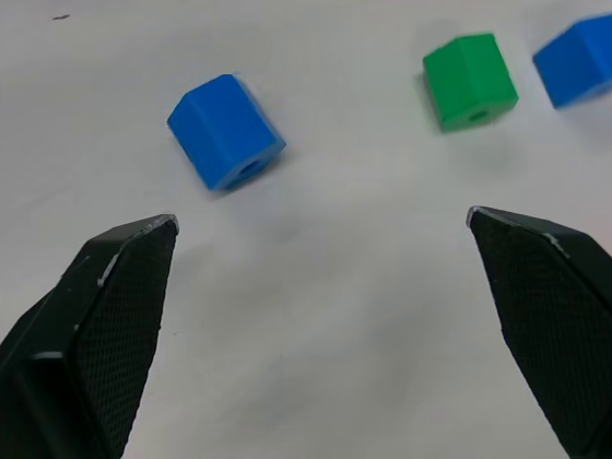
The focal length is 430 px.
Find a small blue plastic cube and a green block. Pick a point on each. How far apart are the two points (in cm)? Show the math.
Small blue plastic cube: pixel (228, 139), depth ≈ 13.7 cm
Green block: pixel (469, 81), depth ≈ 16.0 cm
Gap in the image plane ≈ 9.1 cm
Depth gap = 16.0 − 13.7 = 2.3 cm
Straight-line distance = √(gap in the image plane² + depth gap²) = √(9.1² + 2.3²) = 9.4 cm
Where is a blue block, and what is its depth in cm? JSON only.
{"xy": [587, 59], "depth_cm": 17.8}
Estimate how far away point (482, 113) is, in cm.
16.8
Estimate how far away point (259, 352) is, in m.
0.132
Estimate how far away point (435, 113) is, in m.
0.185
